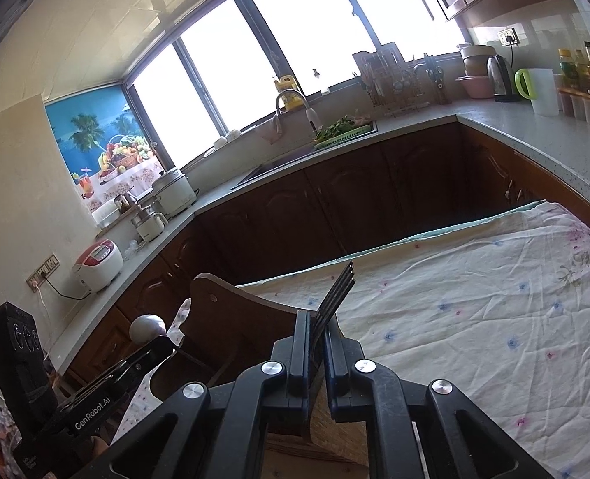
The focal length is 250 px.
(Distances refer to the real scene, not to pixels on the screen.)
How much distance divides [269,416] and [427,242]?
1.129 feet

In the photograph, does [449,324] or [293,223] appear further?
[293,223]

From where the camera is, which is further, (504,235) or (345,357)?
(504,235)

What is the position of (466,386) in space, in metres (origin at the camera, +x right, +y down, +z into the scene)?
(0.152, 0.131, 0.160)

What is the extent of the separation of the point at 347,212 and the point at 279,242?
16.05 inches

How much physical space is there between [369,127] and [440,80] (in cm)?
50.6

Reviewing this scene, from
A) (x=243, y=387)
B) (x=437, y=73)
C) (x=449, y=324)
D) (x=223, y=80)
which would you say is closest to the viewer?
(x=243, y=387)

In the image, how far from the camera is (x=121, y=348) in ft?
2.671

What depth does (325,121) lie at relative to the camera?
1417mm

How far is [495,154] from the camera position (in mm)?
544

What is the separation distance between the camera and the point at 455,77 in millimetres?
967

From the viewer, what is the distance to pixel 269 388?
0.233 ft

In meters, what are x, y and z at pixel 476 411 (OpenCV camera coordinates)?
(0.051, 0.048, 0.045)

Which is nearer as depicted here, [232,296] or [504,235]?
[232,296]

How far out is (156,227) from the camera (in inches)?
53.31

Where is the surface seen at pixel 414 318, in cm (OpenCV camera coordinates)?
(13.6, 8.9, 25.6)

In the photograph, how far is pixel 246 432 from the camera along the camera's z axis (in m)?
0.049

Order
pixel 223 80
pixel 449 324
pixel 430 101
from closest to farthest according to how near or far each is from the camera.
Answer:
pixel 449 324 → pixel 430 101 → pixel 223 80

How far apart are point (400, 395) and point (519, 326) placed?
227 mm

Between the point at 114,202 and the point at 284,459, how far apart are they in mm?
1885

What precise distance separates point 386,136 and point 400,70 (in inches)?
19.52

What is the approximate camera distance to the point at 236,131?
1740 millimetres

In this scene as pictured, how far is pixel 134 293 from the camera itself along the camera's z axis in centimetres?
95.7
